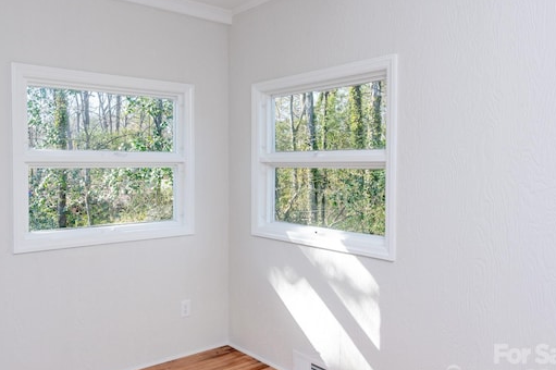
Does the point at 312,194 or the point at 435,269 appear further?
the point at 312,194

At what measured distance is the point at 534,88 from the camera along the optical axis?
199 centimetres

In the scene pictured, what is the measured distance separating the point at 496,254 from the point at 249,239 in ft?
5.99

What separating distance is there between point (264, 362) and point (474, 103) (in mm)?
2248

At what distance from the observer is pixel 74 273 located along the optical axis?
2.95 meters

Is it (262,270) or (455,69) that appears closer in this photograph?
(455,69)

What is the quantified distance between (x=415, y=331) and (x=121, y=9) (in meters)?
2.63

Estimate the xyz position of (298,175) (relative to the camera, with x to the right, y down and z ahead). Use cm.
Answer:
(14, -6, 328)

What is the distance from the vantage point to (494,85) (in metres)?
2.11

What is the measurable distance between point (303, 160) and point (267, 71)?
70cm

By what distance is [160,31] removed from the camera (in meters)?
3.28

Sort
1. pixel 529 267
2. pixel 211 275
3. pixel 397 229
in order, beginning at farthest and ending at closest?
pixel 211 275, pixel 397 229, pixel 529 267

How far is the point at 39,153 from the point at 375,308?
2.15 m

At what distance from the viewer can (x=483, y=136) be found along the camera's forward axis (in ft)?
7.07

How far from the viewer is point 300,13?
9.96ft

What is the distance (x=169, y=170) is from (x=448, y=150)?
2.01 m

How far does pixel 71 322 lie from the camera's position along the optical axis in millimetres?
2944

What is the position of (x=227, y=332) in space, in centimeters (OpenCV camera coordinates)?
(-40, 116, 376)

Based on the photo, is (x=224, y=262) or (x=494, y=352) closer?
(x=494, y=352)

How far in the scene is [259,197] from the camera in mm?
3455

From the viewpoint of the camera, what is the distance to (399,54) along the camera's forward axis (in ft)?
8.12

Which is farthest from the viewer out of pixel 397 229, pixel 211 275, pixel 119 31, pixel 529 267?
pixel 211 275

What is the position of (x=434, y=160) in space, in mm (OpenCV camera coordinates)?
(759, -119, 2351)
